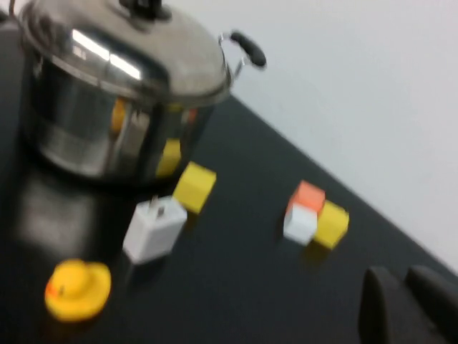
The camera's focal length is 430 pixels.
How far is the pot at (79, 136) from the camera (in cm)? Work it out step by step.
True size ≈ 22.1 cm
Edge pixels: (21, 94), (230, 94)
Size in the image = 230 − 21 = 209 px
Depth = focal length × true size ÷ size in the image = 430 × 22.1 ÷ 209 = 45.5 cm
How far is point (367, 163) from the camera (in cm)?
67.7
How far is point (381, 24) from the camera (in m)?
0.610
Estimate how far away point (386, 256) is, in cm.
58.9
